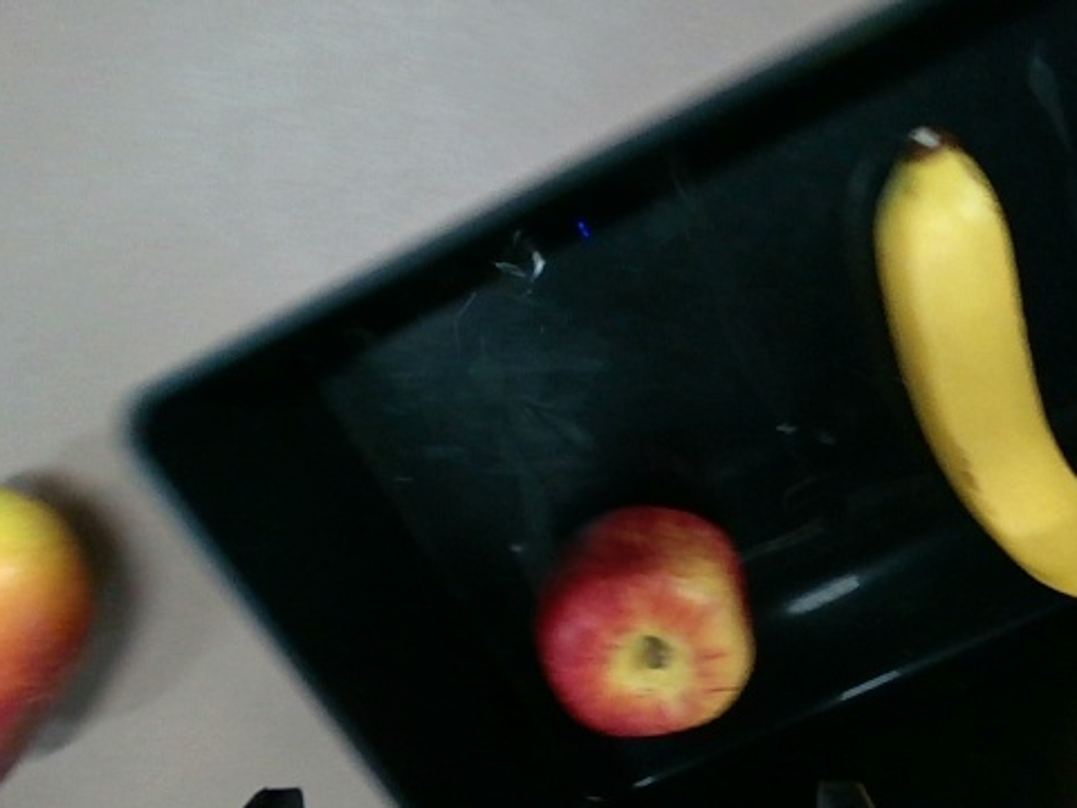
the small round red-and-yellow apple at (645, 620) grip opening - 6.6 centimeters
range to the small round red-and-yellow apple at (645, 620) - 26.4 centimeters
